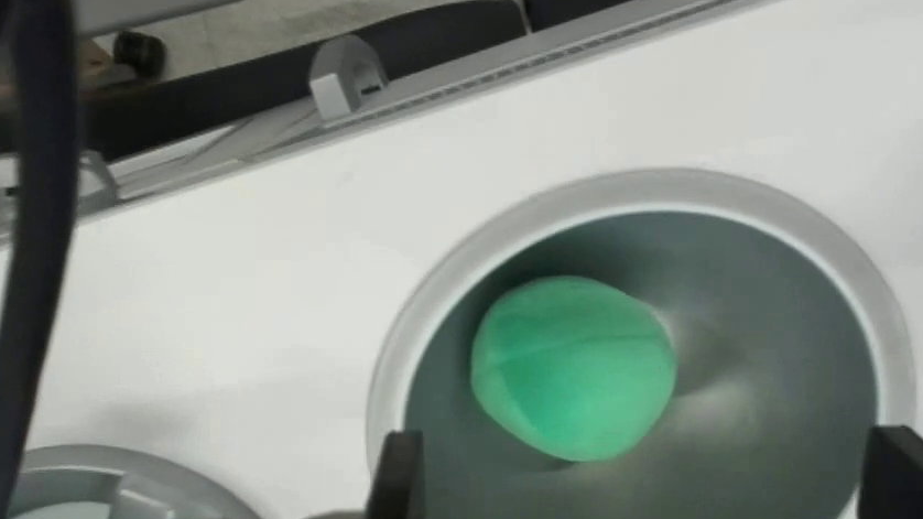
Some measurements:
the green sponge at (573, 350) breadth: 0.063 meters
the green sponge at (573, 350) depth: 0.236 meters
